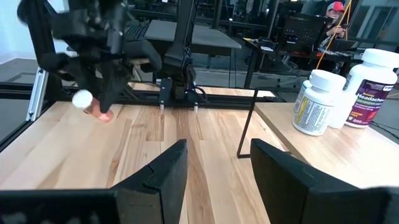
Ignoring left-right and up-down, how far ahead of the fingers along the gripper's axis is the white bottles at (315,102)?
18.8cm more.
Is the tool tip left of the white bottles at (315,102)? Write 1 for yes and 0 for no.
1
